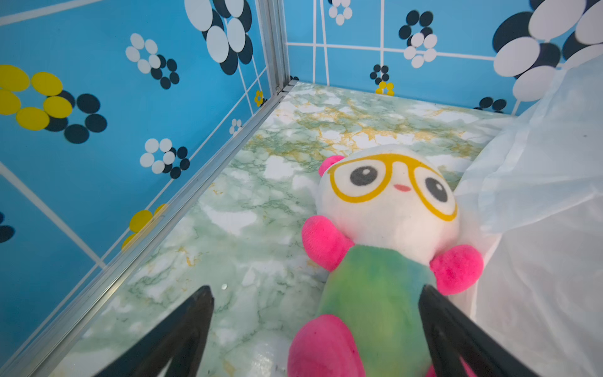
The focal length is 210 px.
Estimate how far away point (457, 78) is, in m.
0.39
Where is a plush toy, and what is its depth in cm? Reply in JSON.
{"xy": [382, 233], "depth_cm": 14.9}
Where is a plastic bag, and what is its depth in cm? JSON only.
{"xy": [526, 284], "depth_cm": 18.8}
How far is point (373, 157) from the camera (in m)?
0.19
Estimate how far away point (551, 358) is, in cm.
15.6
